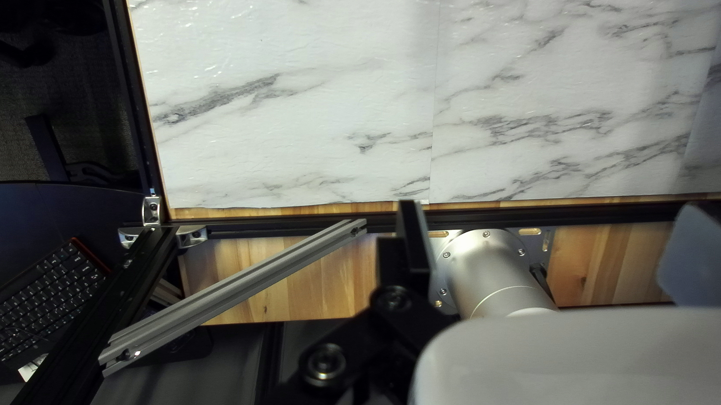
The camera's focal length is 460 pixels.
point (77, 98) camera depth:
130.3 centimetres
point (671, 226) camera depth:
59.0 centimetres
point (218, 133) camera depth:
49.6 centimetres
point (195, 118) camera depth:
48.8 centimetres
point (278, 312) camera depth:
60.3 centimetres
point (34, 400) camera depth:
28.5 centimetres
